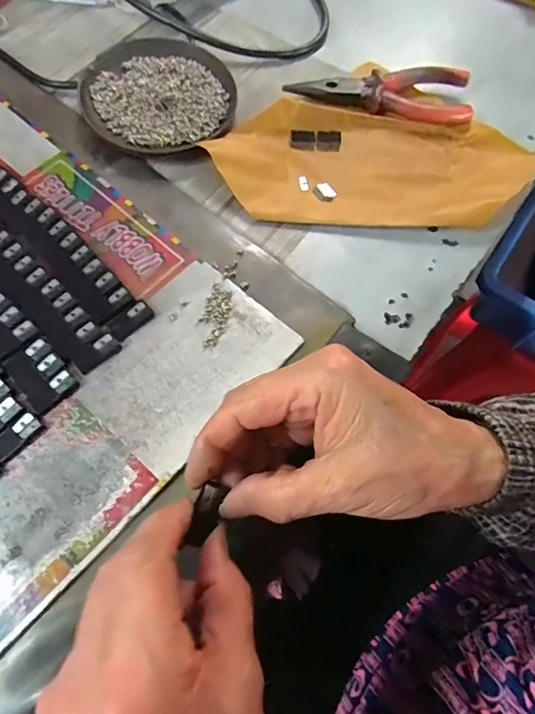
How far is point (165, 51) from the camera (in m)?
0.345
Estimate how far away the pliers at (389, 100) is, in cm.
36.4
